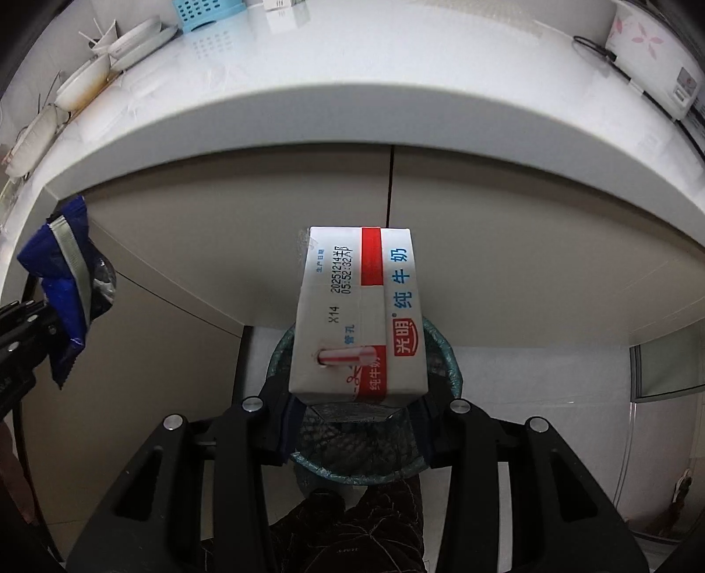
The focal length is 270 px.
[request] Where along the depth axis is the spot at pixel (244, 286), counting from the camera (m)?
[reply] roughly 0.445 m
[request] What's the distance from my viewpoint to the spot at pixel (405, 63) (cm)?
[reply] roughly 10.3 cm
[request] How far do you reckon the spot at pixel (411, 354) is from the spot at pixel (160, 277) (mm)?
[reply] roughly 549 mm
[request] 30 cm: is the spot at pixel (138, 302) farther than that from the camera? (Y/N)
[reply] Y
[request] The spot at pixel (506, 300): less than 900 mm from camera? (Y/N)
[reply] Y
